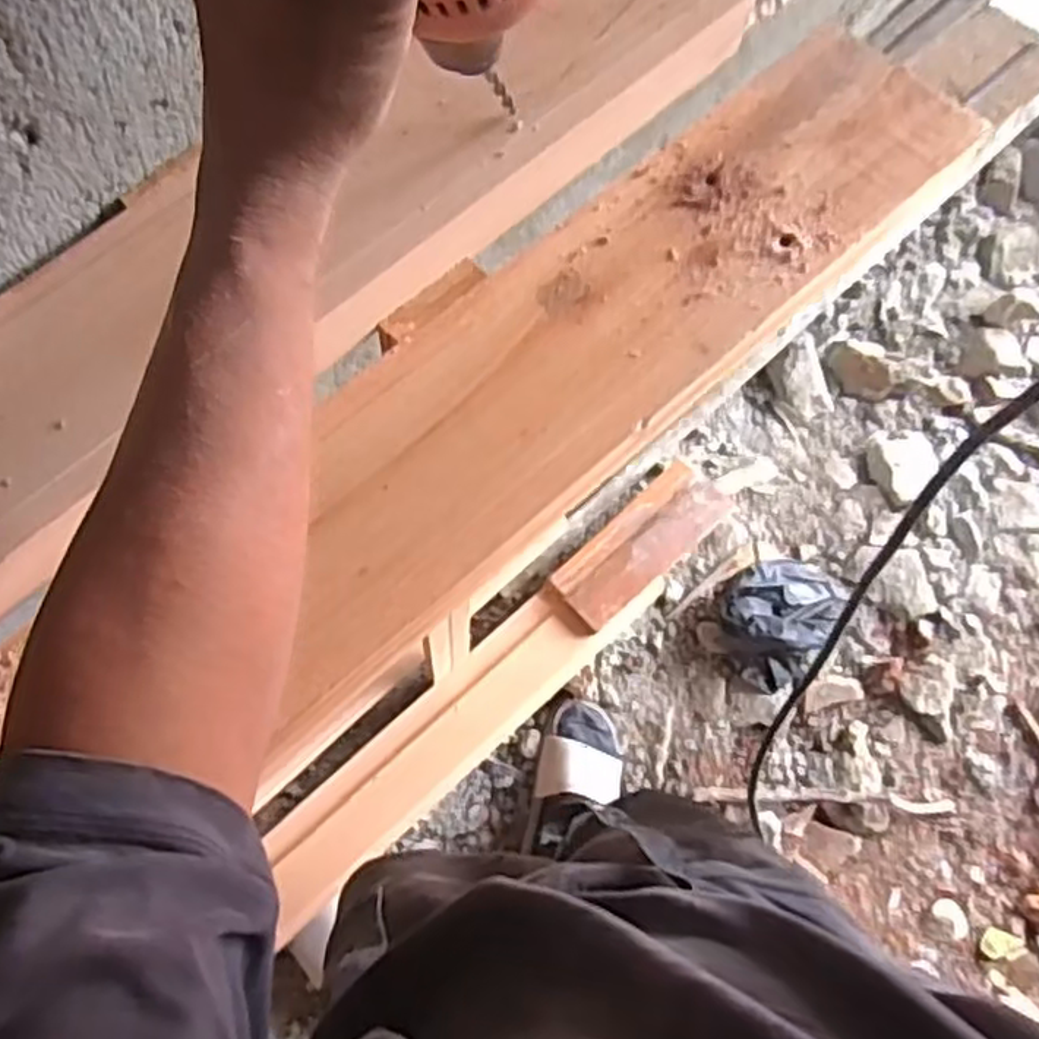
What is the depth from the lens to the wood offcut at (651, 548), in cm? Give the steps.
Edges: (568, 617), (712, 482)
Physical size across the view ≈ 27.5 cm
Size in the image = √((712 - 568)² + (617 - 482)²) = 197 px
Focal length ≈ 900 px
Depth = focal length · physical size / size in the image = 900 · 27.5 / 197 = 125.6 cm
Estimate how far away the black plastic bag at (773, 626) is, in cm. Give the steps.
Edges: (813, 565), (744, 681)
Physical size across the view ≈ 19.5 cm
Size in the image = √((813 - 744)² + (681 - 565)²) = 135 px
Depth = focal length · physical size / size in the image = 900 · 19.5 / 135 = 130.0 cm
